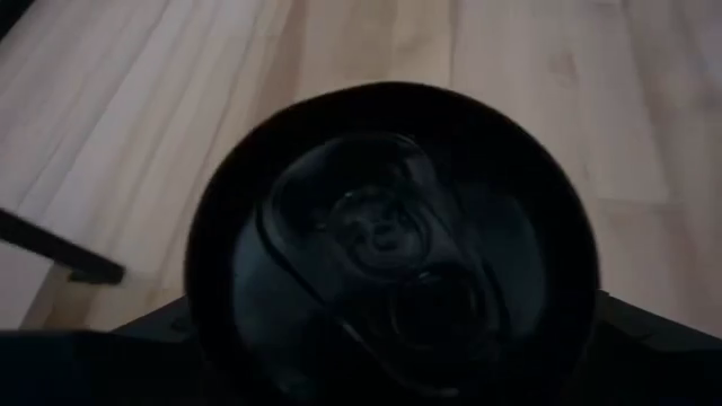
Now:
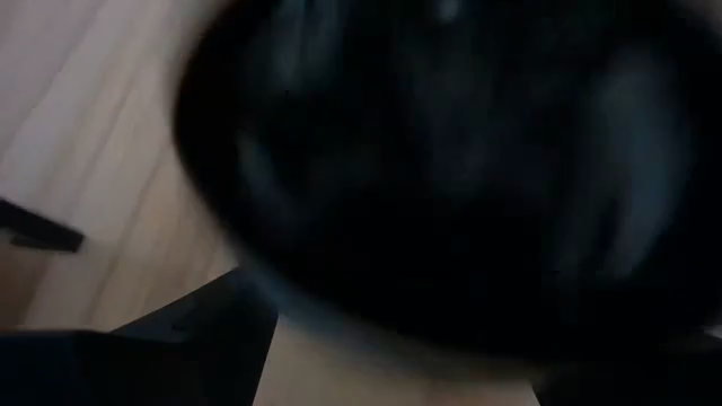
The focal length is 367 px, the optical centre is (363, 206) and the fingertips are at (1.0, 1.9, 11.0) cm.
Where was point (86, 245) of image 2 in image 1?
[127, 277]
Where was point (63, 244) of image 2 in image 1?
[106, 275]
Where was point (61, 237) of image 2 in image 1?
[103, 268]
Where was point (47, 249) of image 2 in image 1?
[96, 283]
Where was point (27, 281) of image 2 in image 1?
[78, 312]
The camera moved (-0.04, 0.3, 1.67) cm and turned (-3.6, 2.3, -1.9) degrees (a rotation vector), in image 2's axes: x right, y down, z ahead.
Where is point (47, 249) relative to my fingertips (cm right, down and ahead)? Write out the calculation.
In image 1: (96, 283)
Lens distortion: small
With the camera's turn undone = (96, 283) rotated by (3.6, -2.3, 1.9) degrees = (74, 252)
Parallax in x = 74 - 47 = 27 px
Pixels from centre = 74 - 363 = -289 px
Depth = (focal length × move right - pixels from centre × move ahead) / parallax = (367 × (-0.04) - (-289) × 1.67) / 27 = (-14.68 - (-482.63)) / 27 = 467.95 / 27 = 17.3 cm
Right of the camera ≈ -15.1 cm
Down from the camera ≈ 2.1 cm
From the fingertips = (right, down, depth) - fingertips = (-15.1, 2.1, 17.3) - (1.0, 1.9, 11.0) = (-16.1, 0.2, 6.3) cm
Between the fingers? no
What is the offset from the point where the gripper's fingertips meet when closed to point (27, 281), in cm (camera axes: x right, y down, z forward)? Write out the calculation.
In image 1: (78, 312)
Lens distortion: small
With the camera's turn undone = (78, 312) rotated by (3.6, -2.3, 1.9) degrees = (55, 281)
Parallax in x = 55 - 27 = 28 px
Pixels from centre = 55 - 363 = -308 px
Depth = (focal length × move right - pixels from centre × move ahead) / parallax = (367 × (-0.04) - (-308) × 1.67) / 28 = (-14.68 - (-514.36)) / 28 = 499.68 / 28 = 17.8 cm
Right of the camera ≈ -16.5 cm
Down from the camera ≈ 3.7 cm
From the fingertips = (right, down, depth) - fingertips = (-16.5, 3.7, 17.8) - (1.0, 1.9, 11.0) = (-17.5, 1.8, 6.8) cm
Between the fingers? no
